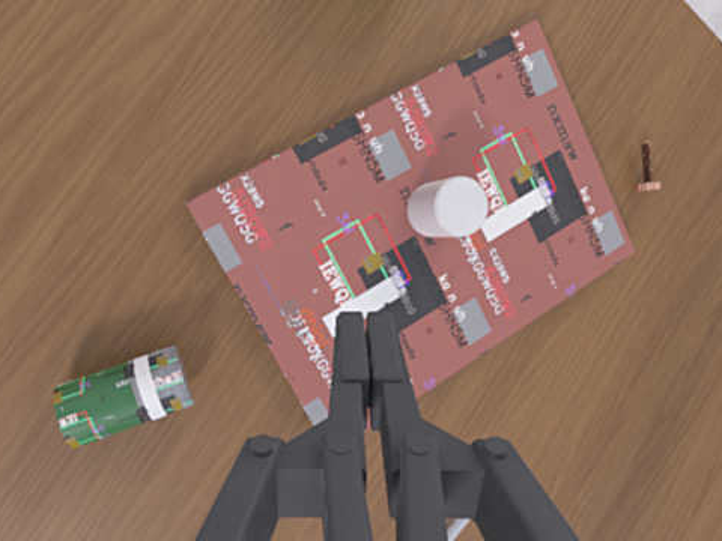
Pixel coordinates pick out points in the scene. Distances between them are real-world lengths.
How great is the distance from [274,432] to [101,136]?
0.629ft

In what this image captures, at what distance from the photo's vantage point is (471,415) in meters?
0.36

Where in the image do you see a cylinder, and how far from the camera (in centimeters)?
(448,208), 29.0 centimeters

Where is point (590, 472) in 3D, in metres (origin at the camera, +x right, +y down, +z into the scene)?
(0.161, 0.143, 0.390)

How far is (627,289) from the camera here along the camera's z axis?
0.39m

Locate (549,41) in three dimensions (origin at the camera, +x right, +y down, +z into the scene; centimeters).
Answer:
(12.3, -15.0, 36.1)

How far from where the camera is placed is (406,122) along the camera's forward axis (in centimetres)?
32.1

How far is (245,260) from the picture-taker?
0.969ft

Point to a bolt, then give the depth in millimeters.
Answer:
[647, 170], 380 millimeters

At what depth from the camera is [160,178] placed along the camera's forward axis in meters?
0.29

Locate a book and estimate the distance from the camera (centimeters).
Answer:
(366, 245), 31.7 centimeters

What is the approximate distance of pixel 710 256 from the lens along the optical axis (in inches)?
16.30

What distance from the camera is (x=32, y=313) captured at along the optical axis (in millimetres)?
271

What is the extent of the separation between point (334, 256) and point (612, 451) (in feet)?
0.83

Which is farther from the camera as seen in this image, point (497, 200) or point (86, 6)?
point (497, 200)

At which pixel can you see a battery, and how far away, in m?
(122, 397), 0.257 m

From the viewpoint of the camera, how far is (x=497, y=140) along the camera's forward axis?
1.119ft

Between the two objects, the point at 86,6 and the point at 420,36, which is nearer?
the point at 86,6

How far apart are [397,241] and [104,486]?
21.5 cm

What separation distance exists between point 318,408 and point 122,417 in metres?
0.11
